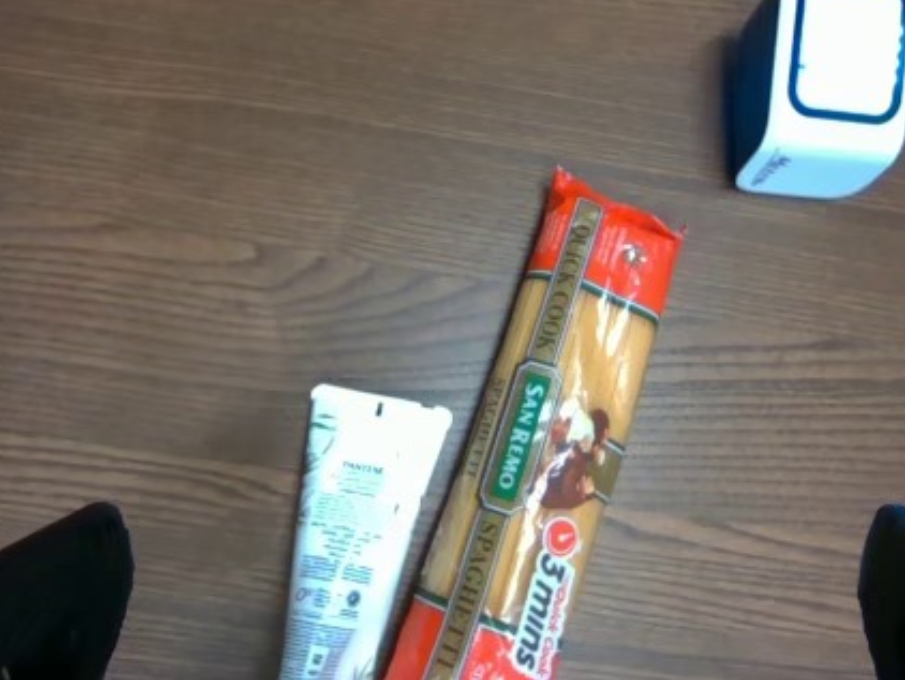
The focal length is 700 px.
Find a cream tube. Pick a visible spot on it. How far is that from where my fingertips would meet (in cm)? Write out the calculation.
Where the fingertips would meet: pixel (480, 544), depth: about 9.5 cm
Cream tube: pixel (376, 436), depth: about 36.9 cm
Ahead = object depth - fingertip depth = 36.9 - 9.5 = 27.4 cm
Right of the fingertips: about -5.8 cm
Down from the fingertips: about 4.0 cm
Distance = sqrt(ahead^2 + right^2 + down^2) = sqrt(27.4^2 + (-5.8)^2 + 4.0^2) = 28.3 cm
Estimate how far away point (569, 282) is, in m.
0.383
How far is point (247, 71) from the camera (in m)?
0.431
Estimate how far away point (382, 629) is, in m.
0.340
